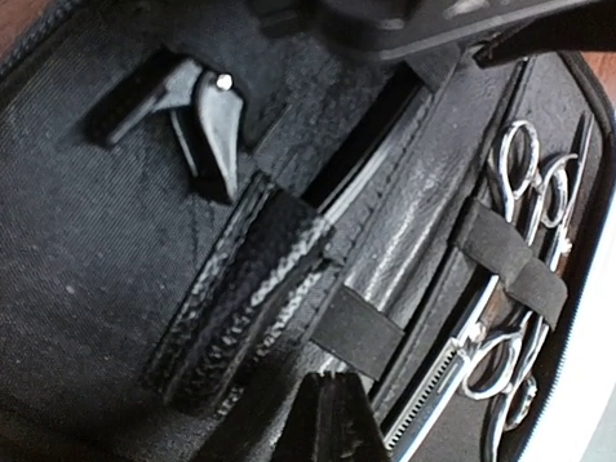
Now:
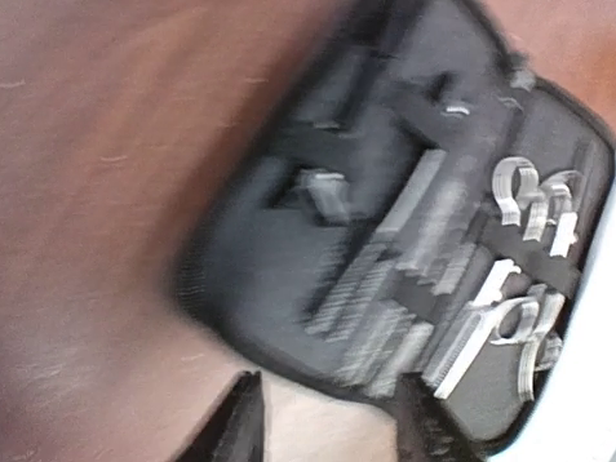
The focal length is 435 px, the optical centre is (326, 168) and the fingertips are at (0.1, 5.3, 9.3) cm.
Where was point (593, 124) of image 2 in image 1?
[593, 100]
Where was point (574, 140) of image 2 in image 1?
[577, 116]
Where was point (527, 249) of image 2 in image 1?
[517, 261]
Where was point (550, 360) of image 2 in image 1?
[521, 414]
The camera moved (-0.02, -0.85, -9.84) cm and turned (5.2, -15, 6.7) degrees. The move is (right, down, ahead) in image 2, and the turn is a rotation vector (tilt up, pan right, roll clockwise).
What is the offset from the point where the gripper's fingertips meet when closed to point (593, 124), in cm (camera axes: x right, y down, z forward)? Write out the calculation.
Same point in image 1: (593, 100)
Lens distortion: noticeable, but triangulation still works here
Corrected for the turn = (593, 100) rotated by (-5.2, 15, -6.7) degrees = (768, 84)
Parallax in x = 768 - 593 = 175 px
Pixels from centre = 768 - 326 = 442 px
Depth = (focal length · move right - pixels from centre · move ahead) / parallax = (435 · (-0.02) - 442 · (-9.84)) / 175 = (-8.7 - (-4349.28)) / 175 = 4340.58 / 175 = 24.8 cm
Right of the camera ≈ 17.6 cm
Down from the camera ≈ -2.9 cm
From the fingertips = (right, down, depth) - fingertips = (17.6, -2.9, 24.8) - (0.1, 5.3, 9.3) = (17.5, -8.2, 15.5) cm
Between the fingers? no
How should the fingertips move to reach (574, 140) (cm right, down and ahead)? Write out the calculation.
Same point in image 1: (577, 116)
Lens distortion: noticeable, but triangulation still works here
Corrected for the turn = (577, 116) rotated by (-5.2, 15, -6.7) degrees = (748, 106)
Parallax in x = 748 - 574 = 174 px
Pixels from centre = 748 - 326 = 422 px
Depth = (focal length · move right - pixels from centre · move ahead) / parallax = (435 · (-0.02) - 422 · (-9.84)) / 174 = (-8.7 - (-4152.48)) / 174 = 4143.78 / 174 = 23.8 cm
Right of the camera ≈ 15.3 cm
Down from the camera ≈ -1.7 cm
From the fingertips = (right, down, depth) - fingertips = (15.3, -1.7, 23.8) - (0.1, 5.3, 9.3) = (15.2, -7.0, 14.5) cm
Between the fingers? no
